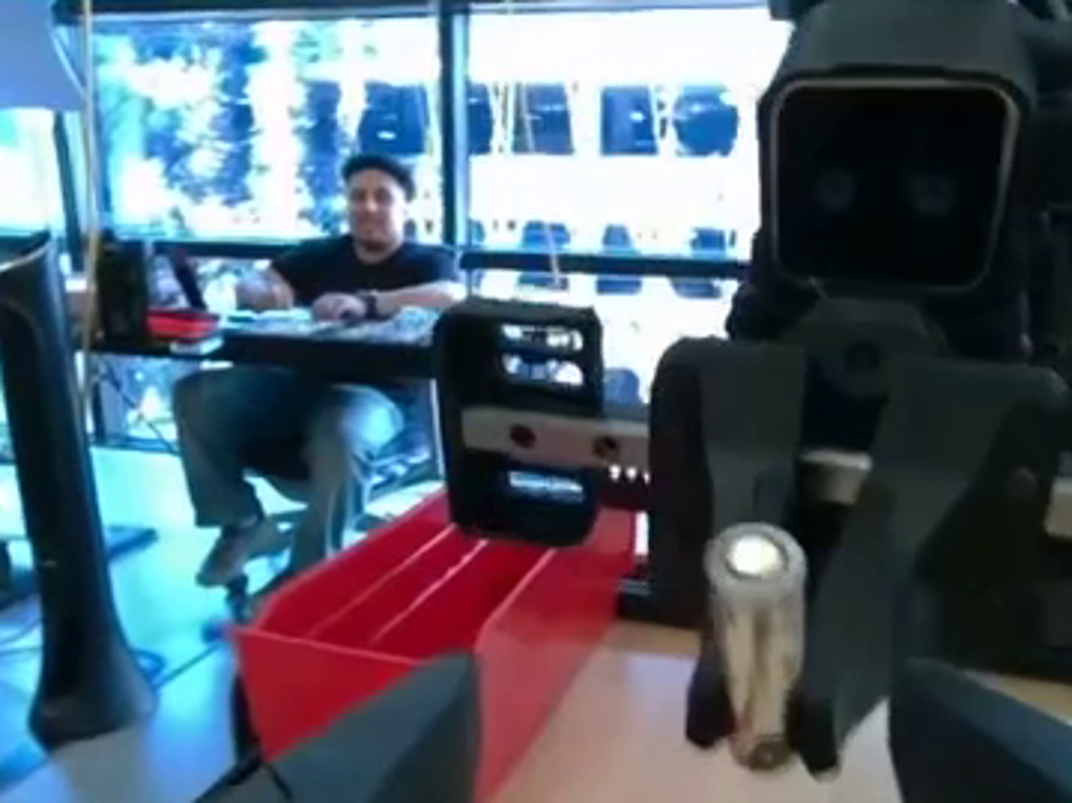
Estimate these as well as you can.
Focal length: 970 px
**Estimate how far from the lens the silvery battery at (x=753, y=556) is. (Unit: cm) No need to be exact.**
The camera is 14 cm from the silvery battery at (x=753, y=556).

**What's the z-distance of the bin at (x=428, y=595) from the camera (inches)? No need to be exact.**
21 in, roughly.

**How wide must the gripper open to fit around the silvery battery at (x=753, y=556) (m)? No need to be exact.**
roughly 0.01 m

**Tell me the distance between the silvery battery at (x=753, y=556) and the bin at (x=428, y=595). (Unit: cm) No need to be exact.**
41 cm or so.

